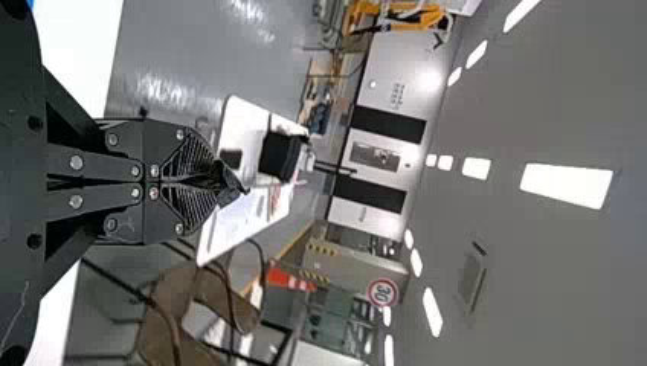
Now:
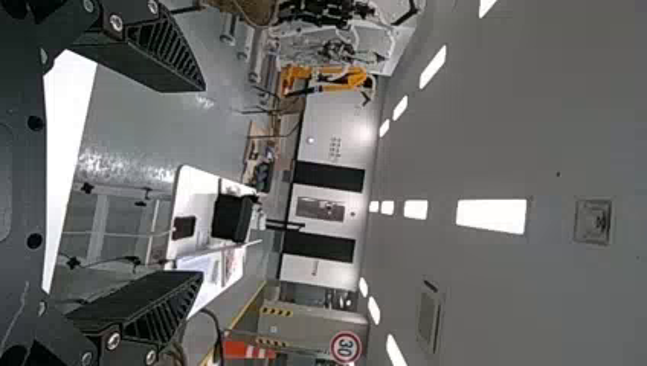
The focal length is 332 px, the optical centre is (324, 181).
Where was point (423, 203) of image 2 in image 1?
[485, 163]
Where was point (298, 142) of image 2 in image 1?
[359, 85]
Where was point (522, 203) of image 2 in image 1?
[607, 175]
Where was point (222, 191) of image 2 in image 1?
[271, 128]
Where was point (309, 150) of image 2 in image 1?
[369, 94]
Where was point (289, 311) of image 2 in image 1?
[332, 251]
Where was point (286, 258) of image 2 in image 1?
[335, 201]
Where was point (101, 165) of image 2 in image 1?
[161, 92]
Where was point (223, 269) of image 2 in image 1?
[269, 204]
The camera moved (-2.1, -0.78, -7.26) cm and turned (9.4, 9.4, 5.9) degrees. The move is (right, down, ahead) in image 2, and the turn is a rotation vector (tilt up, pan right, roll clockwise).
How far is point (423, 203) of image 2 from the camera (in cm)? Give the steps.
Match in image 1: (485, 163)
Lens distortion: small
Corrected for the turn = (485, 163) rotated by (-9.4, -9.4, -5.9) degrees = (422, 204)
Shift in x = 422 - 423 = -1 px, too small to triangulate
Depth ≈ 485.7 cm
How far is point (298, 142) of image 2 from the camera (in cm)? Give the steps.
Match in image 1: (359, 85)
Lens distortion: small
Corrected for the turn = (359, 85) rotated by (-9.4, -9.4, -5.9) degrees = (297, 142)
Shift in x = 297 - 298 = -1 px, too small to triangulate
Depth ≈ 842.9 cm
